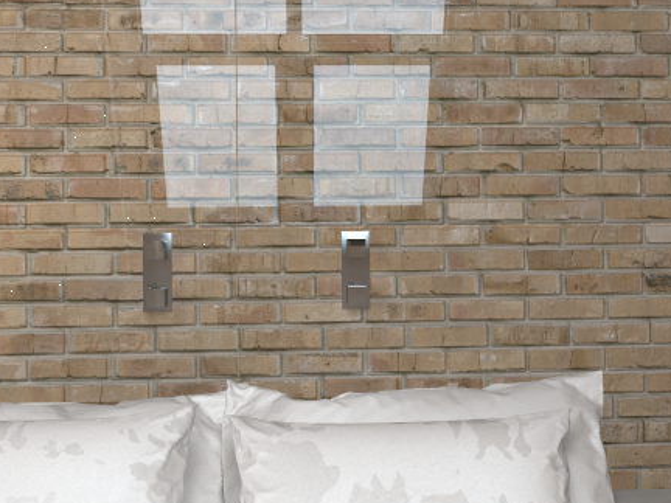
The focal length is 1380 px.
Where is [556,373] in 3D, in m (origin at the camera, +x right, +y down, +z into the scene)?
(0.54, 0.30, 3.36)

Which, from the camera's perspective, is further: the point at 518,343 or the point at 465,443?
the point at 518,343

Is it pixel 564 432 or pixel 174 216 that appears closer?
pixel 564 432

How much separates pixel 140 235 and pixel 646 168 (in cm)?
125

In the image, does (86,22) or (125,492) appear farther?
(86,22)

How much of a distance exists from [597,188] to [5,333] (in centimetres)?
147

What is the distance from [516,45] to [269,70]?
0.61 meters

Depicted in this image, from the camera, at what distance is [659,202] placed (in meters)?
3.37

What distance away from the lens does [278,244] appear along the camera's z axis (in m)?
3.34

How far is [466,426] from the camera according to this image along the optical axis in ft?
9.42

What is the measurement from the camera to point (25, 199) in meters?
3.32

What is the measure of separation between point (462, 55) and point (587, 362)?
0.81m

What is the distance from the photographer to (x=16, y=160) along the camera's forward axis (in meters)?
3.32

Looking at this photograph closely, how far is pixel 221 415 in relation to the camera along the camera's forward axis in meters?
3.14

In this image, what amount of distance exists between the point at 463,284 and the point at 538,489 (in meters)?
0.70

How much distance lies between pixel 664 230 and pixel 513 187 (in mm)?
390

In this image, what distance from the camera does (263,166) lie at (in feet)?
10.9

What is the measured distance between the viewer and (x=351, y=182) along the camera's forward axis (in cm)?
334

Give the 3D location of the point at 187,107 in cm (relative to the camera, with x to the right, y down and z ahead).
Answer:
(-36, -35, 333)

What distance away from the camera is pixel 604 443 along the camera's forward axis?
11.0ft

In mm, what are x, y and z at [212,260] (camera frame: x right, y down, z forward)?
(-296, 20, 3333)
